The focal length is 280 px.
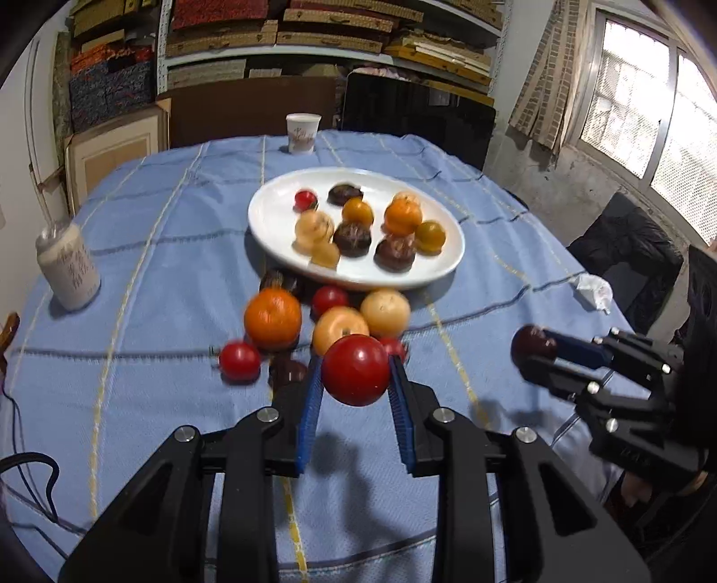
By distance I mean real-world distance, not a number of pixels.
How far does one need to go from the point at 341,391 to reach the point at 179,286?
221 millimetres

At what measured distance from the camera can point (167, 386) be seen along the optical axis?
16.8 cm

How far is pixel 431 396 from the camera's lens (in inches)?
3.55

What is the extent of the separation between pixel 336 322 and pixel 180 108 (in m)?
1.366

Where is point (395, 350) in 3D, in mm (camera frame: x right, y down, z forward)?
(30, 40, 198)

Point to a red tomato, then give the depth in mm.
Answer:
(355, 372), 104 mm

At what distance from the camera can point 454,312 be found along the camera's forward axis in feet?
0.880

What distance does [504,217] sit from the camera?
452mm

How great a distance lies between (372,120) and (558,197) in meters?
1.123

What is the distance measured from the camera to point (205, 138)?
101.1 centimetres

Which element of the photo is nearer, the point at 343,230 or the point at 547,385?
the point at 547,385

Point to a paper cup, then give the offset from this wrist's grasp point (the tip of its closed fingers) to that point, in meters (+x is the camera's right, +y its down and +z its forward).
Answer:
(304,133), offset (-0.102, -0.365, 0.355)

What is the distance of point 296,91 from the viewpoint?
3.400 ft

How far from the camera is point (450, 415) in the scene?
0.076m

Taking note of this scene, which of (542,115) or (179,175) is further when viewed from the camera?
(542,115)

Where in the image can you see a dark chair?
(628, 250)

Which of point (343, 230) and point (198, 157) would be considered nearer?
point (343, 230)

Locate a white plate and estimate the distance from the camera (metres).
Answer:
(278,215), 0.317 metres

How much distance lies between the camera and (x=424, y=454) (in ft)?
0.213

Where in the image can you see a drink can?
(68, 269)

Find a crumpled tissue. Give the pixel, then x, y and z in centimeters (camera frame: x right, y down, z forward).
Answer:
(591, 289), at (35.5, -1.0, 29.8)

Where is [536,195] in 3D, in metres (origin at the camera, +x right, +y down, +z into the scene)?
(1.100, -0.608, 1.324)

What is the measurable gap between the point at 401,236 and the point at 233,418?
0.889ft
